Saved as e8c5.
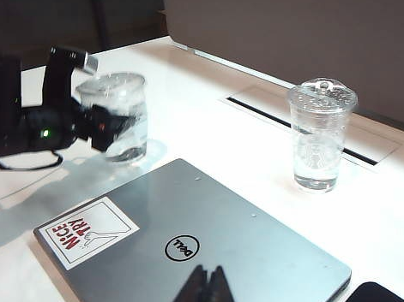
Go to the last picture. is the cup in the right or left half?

right

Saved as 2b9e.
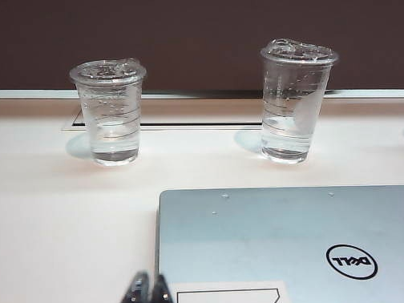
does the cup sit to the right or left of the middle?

left

